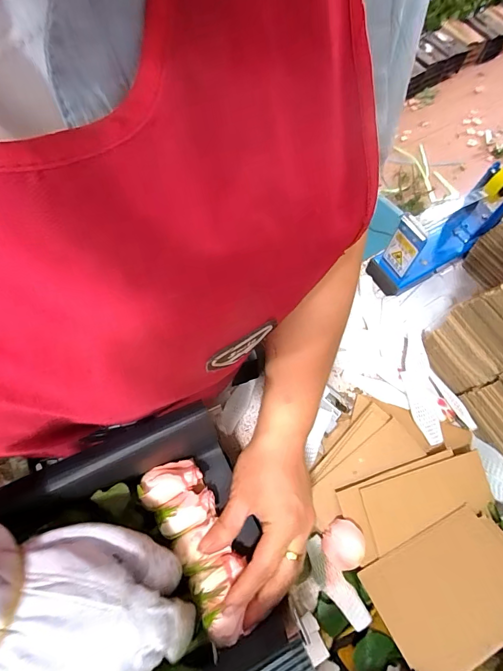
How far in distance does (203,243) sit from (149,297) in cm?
2.8

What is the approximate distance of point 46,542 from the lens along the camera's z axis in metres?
0.211

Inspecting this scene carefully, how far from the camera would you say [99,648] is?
0.607ft

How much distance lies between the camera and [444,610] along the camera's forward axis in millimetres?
336

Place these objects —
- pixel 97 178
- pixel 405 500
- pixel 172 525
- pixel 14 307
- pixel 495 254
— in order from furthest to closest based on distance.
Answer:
1. pixel 495 254
2. pixel 405 500
3. pixel 172 525
4. pixel 14 307
5. pixel 97 178

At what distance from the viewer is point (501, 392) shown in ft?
1.260

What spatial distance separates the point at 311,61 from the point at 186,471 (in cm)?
29.0

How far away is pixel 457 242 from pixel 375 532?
41.9 cm

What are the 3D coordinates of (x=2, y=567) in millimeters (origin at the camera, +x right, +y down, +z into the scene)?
(-127, 118, 182)

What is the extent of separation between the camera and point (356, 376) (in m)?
0.474

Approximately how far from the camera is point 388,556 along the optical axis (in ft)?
1.205

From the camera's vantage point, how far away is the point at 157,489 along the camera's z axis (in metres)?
0.295

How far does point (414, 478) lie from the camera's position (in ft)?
1.314

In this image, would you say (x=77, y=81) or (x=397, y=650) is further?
(x=397, y=650)

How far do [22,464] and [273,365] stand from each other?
32.2 cm

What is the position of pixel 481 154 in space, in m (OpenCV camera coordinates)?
(1.344, -1.051, 2.120)

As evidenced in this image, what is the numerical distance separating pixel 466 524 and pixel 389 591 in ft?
0.365

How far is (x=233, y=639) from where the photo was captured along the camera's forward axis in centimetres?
25.8

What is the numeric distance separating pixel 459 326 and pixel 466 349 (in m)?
0.028

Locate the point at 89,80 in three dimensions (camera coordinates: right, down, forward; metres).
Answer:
(-0.052, -0.083, 0.119)

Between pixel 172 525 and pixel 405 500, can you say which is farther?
pixel 405 500

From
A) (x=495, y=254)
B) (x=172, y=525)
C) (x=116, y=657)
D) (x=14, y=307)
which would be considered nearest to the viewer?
(x=14, y=307)

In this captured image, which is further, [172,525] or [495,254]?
[495,254]
